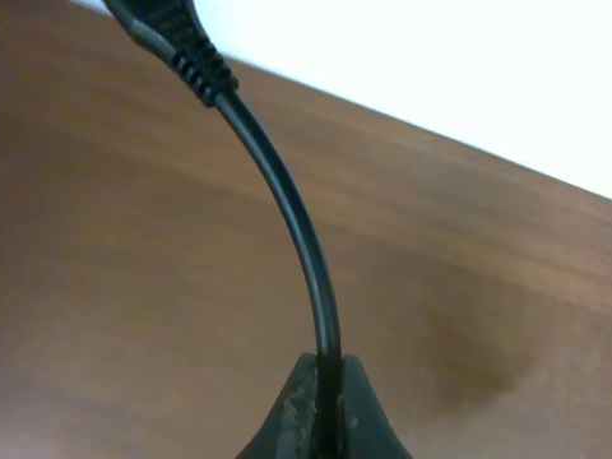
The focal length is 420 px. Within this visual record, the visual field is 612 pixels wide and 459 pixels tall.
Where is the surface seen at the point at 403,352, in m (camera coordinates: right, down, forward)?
(0.104, 0.130, 0.431)

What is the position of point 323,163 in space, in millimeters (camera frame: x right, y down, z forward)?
(20, -74, 470)

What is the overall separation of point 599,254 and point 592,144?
5.85 inches

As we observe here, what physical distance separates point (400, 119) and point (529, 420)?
0.370 m

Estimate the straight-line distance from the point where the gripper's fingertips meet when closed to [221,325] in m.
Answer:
0.340

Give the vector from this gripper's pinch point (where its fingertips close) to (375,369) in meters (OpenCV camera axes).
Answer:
(0.066, 0.110, 0.328)

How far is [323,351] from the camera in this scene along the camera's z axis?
8.9 cm

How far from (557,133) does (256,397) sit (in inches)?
16.36

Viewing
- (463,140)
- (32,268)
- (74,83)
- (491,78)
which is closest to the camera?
(491,78)

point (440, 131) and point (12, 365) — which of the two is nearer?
point (12, 365)

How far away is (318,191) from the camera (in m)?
0.462

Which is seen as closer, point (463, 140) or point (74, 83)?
point (74, 83)

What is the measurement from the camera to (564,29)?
0.309 meters

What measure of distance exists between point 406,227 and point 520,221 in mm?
148

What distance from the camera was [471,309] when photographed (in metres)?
0.450

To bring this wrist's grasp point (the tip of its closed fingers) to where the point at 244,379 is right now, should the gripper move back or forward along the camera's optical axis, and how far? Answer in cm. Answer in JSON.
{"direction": "forward", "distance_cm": 31.2}

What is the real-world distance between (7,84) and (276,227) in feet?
1.035

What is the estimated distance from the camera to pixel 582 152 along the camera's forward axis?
0.440m

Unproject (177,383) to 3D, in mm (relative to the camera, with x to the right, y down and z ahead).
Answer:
(-120, 145, 400)

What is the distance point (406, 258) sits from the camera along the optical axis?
455mm

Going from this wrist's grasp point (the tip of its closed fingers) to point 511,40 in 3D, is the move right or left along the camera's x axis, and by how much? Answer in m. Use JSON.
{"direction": "right", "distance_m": 0.168}

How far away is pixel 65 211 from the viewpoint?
0.426m

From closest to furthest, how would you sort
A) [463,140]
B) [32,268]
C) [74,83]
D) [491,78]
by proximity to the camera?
[491,78]
[32,268]
[74,83]
[463,140]

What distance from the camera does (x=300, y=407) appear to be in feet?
0.223

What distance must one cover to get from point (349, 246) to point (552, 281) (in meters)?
0.249

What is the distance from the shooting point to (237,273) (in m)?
0.431

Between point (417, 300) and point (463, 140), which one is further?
point (463, 140)
